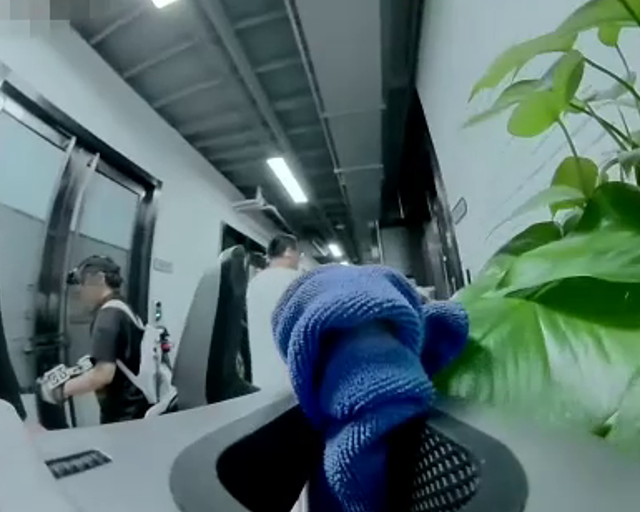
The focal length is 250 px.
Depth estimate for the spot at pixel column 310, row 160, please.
Close to 3521 millimeters.
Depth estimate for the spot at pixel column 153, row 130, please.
Close to 2371 millimeters.
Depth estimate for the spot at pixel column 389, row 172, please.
Close to 3706 millimeters.
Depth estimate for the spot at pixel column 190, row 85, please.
Close to 2136 millimeters.
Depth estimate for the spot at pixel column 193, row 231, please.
Close to 3042 millimeters.
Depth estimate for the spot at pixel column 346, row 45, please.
Close to 1528 millimeters.
